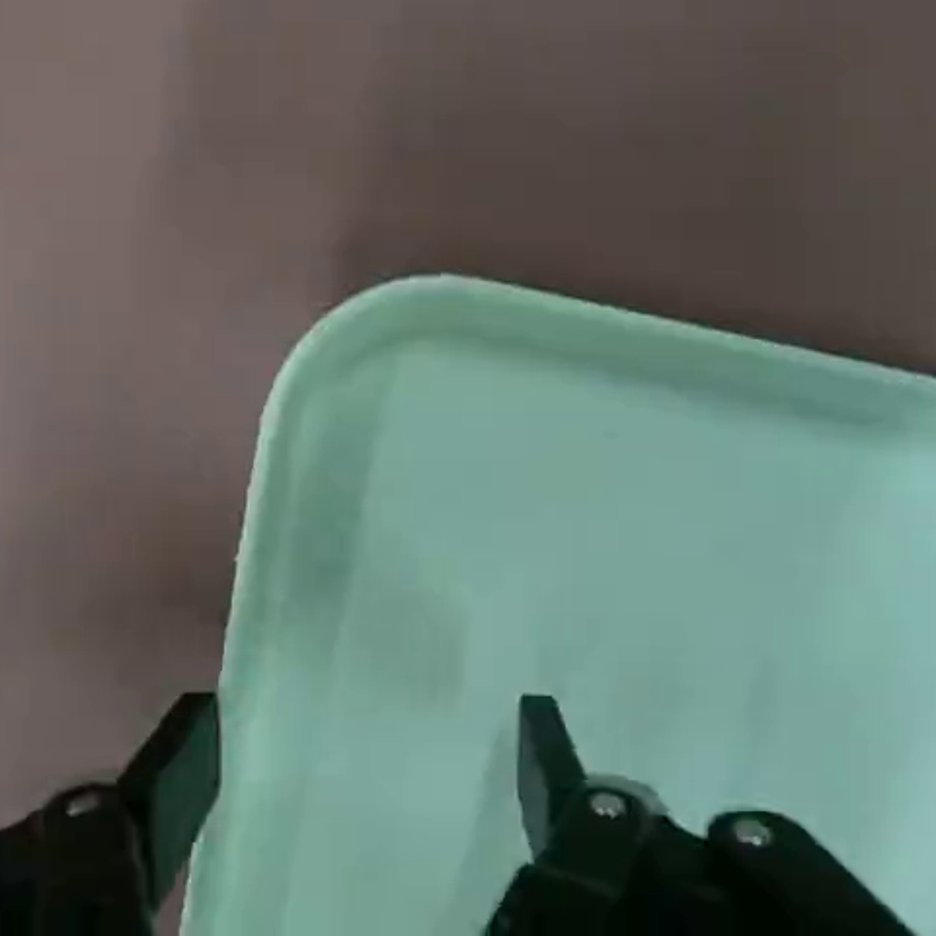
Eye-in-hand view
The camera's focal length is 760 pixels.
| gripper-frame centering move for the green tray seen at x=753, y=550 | right 83 millimetres, then up 33 millimetres |
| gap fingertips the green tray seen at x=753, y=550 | 91 millimetres |
